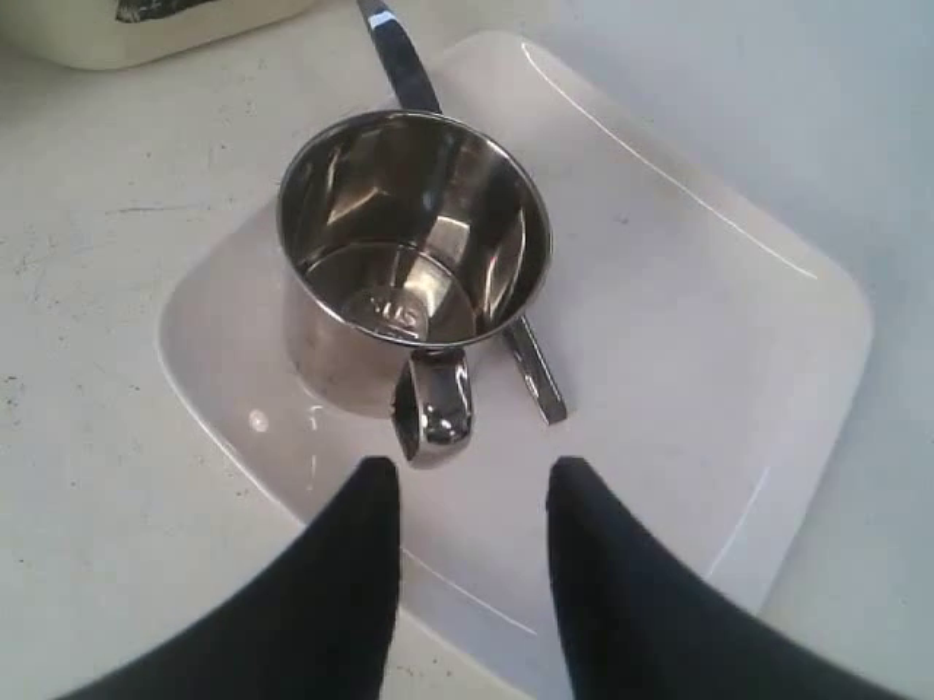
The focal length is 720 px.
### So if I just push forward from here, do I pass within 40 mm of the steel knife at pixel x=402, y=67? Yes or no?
No.

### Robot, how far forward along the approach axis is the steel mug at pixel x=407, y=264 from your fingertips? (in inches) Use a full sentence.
Ignoring sideways offset, the steel mug at pixel x=407, y=264 is ahead of the fingertips along the approach axis by 6.8 in.

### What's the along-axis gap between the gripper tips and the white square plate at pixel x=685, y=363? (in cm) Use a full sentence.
Ignoring sideways offset, the white square plate at pixel x=685, y=363 is ahead of the fingertips along the approach axis by 17.9 cm.

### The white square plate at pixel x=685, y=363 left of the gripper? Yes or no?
No.

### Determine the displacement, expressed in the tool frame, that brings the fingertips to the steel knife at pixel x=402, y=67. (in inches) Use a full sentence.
Shift 1.2 in to the left, 2.5 in up and 9.7 in forward.

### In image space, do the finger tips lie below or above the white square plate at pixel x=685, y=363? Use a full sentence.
The finger tips appear below the white square plate at pixel x=685, y=363 in the image.

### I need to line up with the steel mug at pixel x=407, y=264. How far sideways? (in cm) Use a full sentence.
Centering the tool tip on the steel mug at pixel x=407, y=264 calls for a sideways translation of 2.5 cm to the left.

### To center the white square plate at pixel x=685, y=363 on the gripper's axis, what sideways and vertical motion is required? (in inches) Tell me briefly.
Move 3.6 in to the right and 2.1 in down.

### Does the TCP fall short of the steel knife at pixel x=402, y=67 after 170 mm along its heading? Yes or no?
Yes.

